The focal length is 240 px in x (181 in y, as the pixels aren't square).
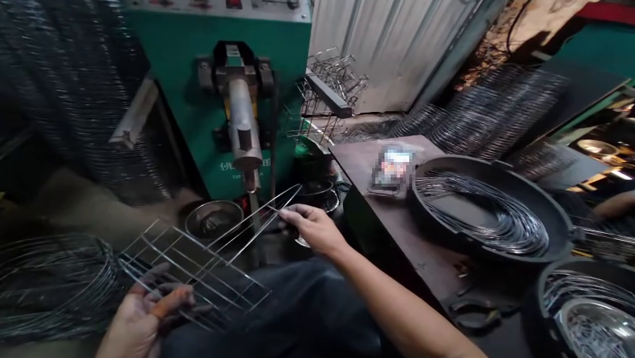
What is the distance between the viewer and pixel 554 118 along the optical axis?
1249 millimetres

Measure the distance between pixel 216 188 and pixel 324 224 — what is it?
752mm

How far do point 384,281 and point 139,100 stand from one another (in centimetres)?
61.5

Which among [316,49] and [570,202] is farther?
[570,202]

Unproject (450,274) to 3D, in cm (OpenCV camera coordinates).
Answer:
(29.4, 27.4, 59.7)

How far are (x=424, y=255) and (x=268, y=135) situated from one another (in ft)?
1.94

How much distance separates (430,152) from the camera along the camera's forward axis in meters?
0.91

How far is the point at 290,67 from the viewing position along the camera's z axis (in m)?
0.53

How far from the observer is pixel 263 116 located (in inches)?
27.16

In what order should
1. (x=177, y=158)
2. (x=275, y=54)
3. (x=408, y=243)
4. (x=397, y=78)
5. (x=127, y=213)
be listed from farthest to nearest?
1. (x=397, y=78)
2. (x=127, y=213)
3. (x=177, y=158)
4. (x=408, y=243)
5. (x=275, y=54)

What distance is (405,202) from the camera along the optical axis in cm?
71.8

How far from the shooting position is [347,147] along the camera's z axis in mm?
855

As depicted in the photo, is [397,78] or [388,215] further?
[397,78]

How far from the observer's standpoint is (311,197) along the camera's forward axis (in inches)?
44.53

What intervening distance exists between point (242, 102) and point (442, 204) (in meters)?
0.65

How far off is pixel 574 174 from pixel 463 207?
123.1 cm

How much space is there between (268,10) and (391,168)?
593 mm

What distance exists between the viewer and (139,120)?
1.496 feet

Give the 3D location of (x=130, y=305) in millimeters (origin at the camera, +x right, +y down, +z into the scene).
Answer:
(-220, 192, 322)

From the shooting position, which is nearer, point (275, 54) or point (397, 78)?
point (275, 54)

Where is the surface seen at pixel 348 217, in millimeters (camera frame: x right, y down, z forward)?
(134, 214, 1112)

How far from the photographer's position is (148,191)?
1.09m

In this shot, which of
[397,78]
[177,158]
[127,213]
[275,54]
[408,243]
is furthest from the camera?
[397,78]
